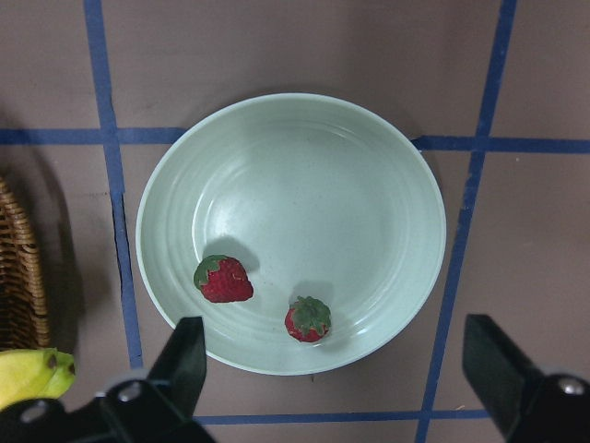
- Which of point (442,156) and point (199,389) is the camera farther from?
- Point (442,156)
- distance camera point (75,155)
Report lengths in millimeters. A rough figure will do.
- Approximately 268 mm
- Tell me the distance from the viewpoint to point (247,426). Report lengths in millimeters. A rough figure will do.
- Approximately 361 mm
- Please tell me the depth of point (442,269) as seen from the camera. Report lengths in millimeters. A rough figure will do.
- Approximately 317 mm
